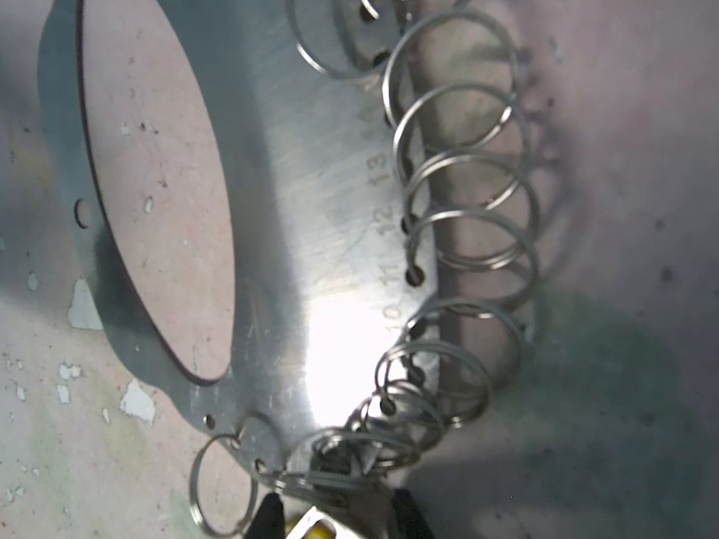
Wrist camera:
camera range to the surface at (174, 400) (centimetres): 12
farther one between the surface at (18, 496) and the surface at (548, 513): surface at (18, 496)
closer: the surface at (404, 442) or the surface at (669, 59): surface at (669, 59)
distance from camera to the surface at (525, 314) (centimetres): 8
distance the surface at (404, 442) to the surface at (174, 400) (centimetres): 7
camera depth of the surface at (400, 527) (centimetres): 8
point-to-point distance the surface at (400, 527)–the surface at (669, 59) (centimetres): 9
